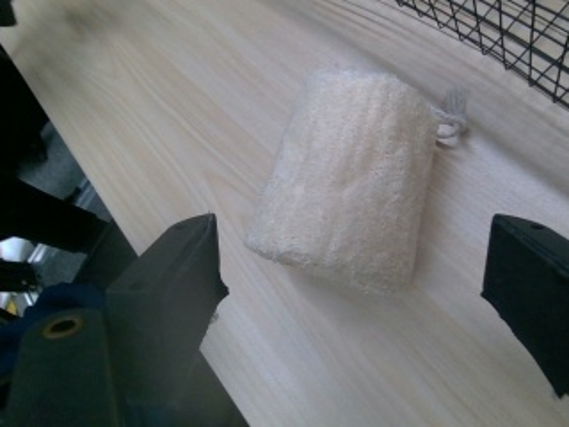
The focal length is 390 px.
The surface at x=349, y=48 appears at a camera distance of 8.2 inches.
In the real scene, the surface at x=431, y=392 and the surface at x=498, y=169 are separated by 3.9 inches, point to point.
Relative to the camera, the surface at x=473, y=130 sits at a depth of 6.6 inches.
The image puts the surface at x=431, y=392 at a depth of 6.1 inches.
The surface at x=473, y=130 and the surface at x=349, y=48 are 3.3 inches apart.
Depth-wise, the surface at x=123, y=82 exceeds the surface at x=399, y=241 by 6.8 inches.
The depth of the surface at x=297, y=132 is 5.9 inches.
